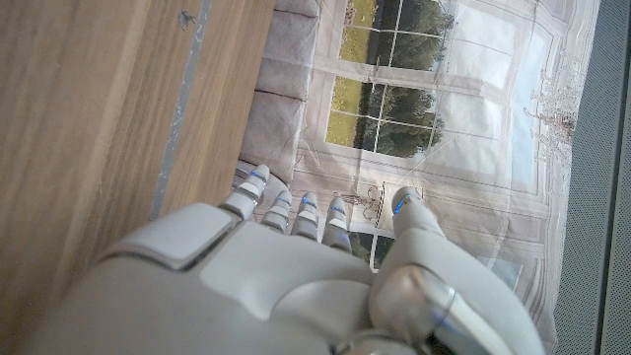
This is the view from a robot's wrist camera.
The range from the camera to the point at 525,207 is fifty-five centimetres.
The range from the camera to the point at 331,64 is fifty-four centimetres.
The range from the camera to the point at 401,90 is fifty-three centimetres.
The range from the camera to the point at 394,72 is fifty-three centimetres.
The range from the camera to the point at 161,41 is nineteen centimetres.
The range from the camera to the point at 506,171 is fifty-four centimetres.
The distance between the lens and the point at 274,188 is fifty-three centimetres.
